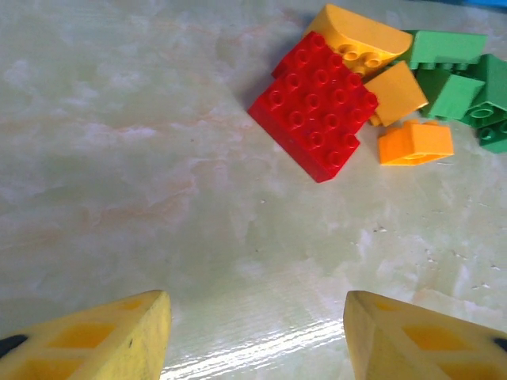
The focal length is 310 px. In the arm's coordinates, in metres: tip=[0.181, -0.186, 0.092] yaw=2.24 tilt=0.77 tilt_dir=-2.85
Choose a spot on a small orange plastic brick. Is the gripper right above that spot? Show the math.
Small orange plastic brick: pixel (413, 144)
Going straight down, the gripper lands at: (207, 270)
Gap right in the image ≈ 0.116 m
Gap up in the image ≈ 0.075 m
Image right, in the arm's axes = (cos(yaw), sin(yaw)) = (cos(2.24), sin(2.24)) = (-0.620, 0.784)
Image up, in the arm's axes = (-sin(yaw), cos(yaw)) = (-0.784, -0.620)
Move = gap right × image right + gap up × image up = 0.116 × (-0.620, 0.784) + 0.075 × (-0.784, -0.620) = (-0.131, 0.044) m
Target = tip + move = (0.181, -0.186) + (-0.131, 0.044) = (0.050, -0.142) m
Distance to move = √((-0.131)² + 0.044²) = 0.138 m
Lined up (within 0.02 m)? 0.138 ≥ 0.02, so no
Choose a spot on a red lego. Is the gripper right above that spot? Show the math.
Red lego: pixel (318, 103)
Going straight down, the gripper lands at: (207, 270)
Gap right in the image ≈ 0.055 m
Gap up in the image ≈ 0.095 m
Image right, in the arm's axes = (cos(yaw), sin(yaw)) = (cos(2.24), sin(2.24)) = (-0.620, 0.784)
Image up, in the arm's axes = (-sin(yaw), cos(yaw)) = (-0.784, -0.620)
Move = gap right × image right + gap up × image up = 0.055 × (-0.620, 0.784) + 0.095 × (-0.784, -0.620) = (-0.109, -0.016) m
Target = tip + move = (0.181, -0.186) + (-0.109, -0.016) = (0.072, -0.202) m
Distance to move = √((-0.109)² + (-0.016)²) = 0.110 m
Lined up (within 0.02 m)? 0.110 ≥ 0.02, so no
